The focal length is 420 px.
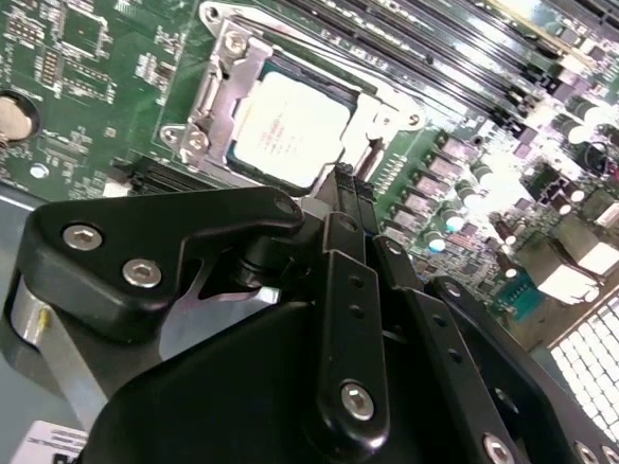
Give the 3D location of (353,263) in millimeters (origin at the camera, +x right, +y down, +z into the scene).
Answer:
(10, 7, 98)

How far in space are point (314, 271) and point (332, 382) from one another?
3.8cm

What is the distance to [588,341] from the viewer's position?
0.638 feet

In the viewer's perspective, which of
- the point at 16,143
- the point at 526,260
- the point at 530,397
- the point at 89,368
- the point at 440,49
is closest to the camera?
the point at 89,368

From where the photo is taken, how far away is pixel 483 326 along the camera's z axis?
0.107 metres

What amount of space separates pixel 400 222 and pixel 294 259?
10.8cm

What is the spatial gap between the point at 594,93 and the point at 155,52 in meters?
0.186

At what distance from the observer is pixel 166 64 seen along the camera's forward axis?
17.3cm

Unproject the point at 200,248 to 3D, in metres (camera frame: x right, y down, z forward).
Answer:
(-0.023, 0.003, 0.090)

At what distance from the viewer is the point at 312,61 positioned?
0.553 ft

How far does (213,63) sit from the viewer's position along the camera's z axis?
0.167m

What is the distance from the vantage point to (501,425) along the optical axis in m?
0.071

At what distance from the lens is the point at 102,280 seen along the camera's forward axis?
0.066 m

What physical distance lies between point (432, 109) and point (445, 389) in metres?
0.138

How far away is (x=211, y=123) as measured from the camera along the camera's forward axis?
182 mm

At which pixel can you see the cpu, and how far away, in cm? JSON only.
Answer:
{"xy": [289, 129], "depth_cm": 17.9}

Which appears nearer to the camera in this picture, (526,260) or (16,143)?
(16,143)

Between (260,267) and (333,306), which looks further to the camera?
(260,267)
